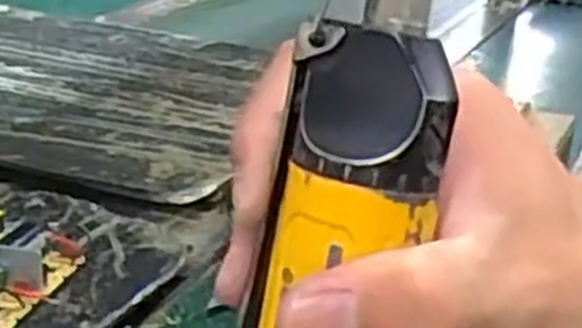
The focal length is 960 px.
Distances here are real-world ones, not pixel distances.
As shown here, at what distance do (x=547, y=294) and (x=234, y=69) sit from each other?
63.9 cm

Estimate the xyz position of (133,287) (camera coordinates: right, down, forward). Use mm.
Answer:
(-77, 60, 466)

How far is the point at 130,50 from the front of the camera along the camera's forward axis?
0.881 meters

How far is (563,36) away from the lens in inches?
45.58

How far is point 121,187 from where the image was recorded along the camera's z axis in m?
0.568

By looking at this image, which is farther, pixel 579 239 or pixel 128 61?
pixel 128 61

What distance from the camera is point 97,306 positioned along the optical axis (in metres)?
0.446

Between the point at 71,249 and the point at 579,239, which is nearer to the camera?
the point at 579,239

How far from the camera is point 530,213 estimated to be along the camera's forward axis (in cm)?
23.3

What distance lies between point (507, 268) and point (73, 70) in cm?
63.5

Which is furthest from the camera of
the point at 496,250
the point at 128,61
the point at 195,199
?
the point at 128,61

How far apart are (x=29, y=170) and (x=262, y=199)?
38.8 cm

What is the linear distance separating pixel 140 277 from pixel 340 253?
28.7 cm

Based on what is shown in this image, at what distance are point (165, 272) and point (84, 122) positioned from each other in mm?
217

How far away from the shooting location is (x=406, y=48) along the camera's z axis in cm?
20.4

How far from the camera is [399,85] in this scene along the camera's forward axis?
203 millimetres

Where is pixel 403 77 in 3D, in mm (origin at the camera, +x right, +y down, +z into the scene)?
(24, -18, 203)

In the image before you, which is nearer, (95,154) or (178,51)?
(95,154)

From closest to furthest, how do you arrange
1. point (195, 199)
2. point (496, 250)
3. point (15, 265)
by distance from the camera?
point (496, 250) → point (15, 265) → point (195, 199)

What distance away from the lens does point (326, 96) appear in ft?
0.689

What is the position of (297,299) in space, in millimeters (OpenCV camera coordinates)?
(1, 27, 193)

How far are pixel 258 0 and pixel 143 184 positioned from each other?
2.433 ft

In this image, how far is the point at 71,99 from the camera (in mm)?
717
